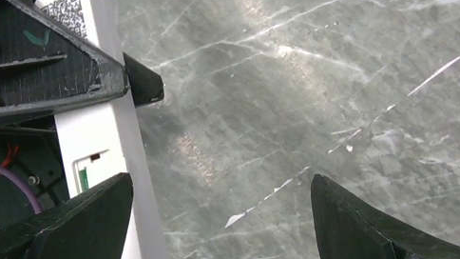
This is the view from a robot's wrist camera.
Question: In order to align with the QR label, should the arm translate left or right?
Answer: left

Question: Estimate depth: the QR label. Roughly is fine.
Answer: 0.18 metres

